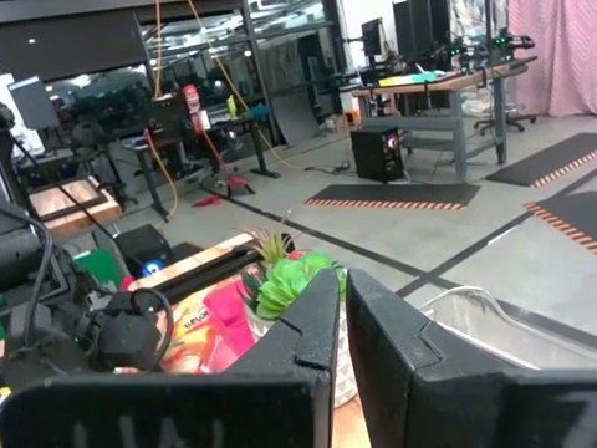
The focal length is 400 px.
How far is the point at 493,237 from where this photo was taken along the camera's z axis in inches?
99.20

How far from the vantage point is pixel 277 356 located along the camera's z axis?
0.06m

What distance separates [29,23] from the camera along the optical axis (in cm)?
396.7

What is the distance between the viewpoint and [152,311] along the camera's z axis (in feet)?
1.50

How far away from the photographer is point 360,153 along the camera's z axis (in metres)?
4.10

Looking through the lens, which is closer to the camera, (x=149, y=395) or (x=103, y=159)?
(x=149, y=395)

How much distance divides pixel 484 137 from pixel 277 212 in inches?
84.92

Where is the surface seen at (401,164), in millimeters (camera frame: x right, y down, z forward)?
(1011, -582, 3953)

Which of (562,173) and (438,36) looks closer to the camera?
(562,173)

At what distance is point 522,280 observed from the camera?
2049 mm

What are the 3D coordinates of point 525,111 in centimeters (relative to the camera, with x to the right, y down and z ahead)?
(283.3, -140.4, 493.1)

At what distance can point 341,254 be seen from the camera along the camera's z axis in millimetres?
2757

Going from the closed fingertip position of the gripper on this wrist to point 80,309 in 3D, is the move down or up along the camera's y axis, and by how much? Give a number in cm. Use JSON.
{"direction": "down", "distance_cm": 6.9}

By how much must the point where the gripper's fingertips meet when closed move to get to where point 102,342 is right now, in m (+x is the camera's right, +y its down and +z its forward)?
(-0.218, 0.106, 0.318)

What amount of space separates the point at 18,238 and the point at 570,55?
18.087ft

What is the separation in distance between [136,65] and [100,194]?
10.487 ft

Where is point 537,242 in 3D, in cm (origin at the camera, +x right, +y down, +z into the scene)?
(142.7, 10.7, 235.7)

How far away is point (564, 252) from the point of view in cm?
219.8

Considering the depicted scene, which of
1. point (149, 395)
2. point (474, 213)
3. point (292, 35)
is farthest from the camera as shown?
point (292, 35)

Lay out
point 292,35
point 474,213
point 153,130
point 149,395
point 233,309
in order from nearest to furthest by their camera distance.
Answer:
point 149,395 → point 233,309 → point 474,213 → point 153,130 → point 292,35

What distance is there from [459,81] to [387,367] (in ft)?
11.35

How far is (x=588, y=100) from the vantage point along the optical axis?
14.468 feet

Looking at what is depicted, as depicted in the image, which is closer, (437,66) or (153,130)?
(437,66)

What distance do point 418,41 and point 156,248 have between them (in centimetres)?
297.6

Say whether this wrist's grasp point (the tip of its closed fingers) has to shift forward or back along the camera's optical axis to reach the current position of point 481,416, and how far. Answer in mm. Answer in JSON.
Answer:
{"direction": "back", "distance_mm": 68}

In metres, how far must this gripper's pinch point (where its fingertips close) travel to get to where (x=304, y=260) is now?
0.34

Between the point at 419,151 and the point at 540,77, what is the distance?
6.108ft
